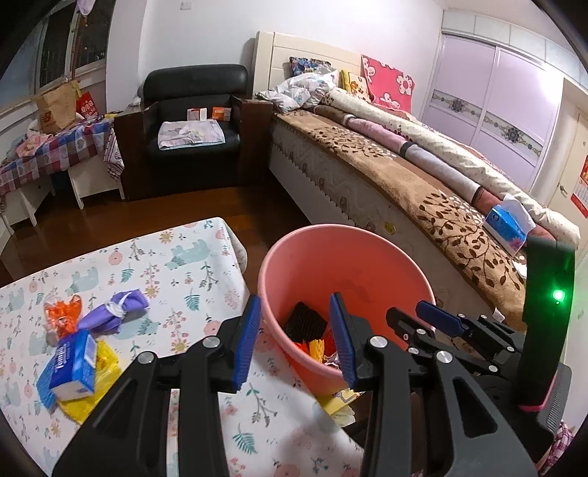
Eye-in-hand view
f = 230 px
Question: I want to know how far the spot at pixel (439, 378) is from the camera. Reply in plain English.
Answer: The camera is separated from the spot at pixel (439, 378) by 5.3cm.

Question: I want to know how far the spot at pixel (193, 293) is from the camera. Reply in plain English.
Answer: The camera is separated from the spot at pixel (193, 293) by 24.6cm.

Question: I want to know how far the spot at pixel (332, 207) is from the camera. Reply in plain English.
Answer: The camera is separated from the spot at pixel (332, 207) by 84.9cm.

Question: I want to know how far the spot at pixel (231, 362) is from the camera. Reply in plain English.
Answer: The camera is separated from the spot at pixel (231, 362) by 7.1cm.

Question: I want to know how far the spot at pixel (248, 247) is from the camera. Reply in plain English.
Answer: The camera is separated from the spot at pixel (248, 247) by 100.7cm.

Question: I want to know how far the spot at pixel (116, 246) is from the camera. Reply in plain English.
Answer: The camera is separated from the spot at pixel (116, 246) by 25.5cm.

